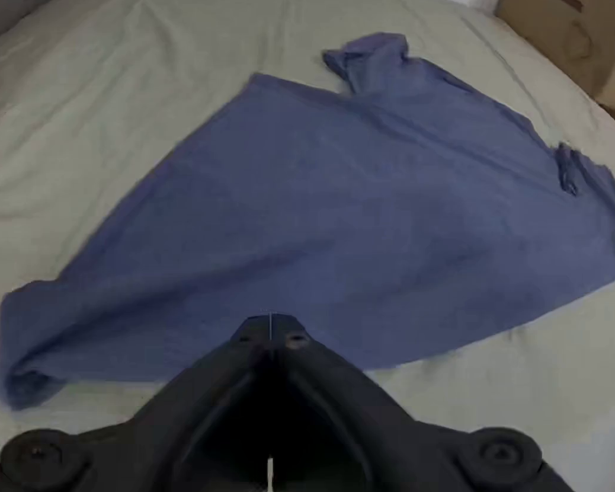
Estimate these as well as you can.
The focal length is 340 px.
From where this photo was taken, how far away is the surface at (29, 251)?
8.1 in or so.
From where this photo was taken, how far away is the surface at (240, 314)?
8.5 in or so.
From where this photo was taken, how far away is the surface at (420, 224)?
11.3 in or so.
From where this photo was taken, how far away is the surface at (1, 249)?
7.8 in or so.
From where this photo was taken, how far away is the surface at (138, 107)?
12.3 in or so.
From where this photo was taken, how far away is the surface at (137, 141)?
11.3 in or so.
